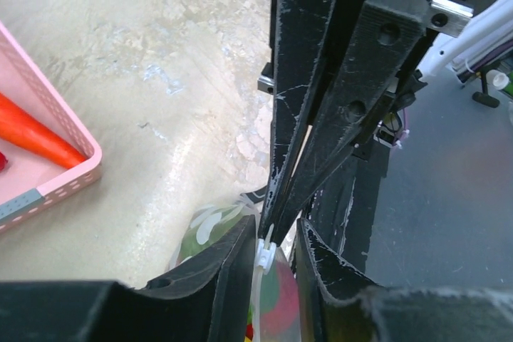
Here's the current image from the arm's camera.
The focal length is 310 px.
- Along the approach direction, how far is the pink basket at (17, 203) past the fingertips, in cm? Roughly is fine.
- Along the gripper's pointing direction, the pink basket at (17, 203) lies ahead of the fingertips by 8 cm.
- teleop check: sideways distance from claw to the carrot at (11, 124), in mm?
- Relative to the jaws, the side-to-side position of the carrot at (11, 124) is 296 mm left.
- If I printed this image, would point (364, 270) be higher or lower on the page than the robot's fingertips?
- Point (364, 270) is lower in the image.
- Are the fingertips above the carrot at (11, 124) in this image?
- No.
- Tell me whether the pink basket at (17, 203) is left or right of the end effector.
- Measured against the claw, the pink basket at (17, 203) lies left.
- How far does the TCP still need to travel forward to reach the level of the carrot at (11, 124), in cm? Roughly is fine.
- In the pointing direction, the distance still to close between the jaws and the carrot at (11, 124) is 18 cm.
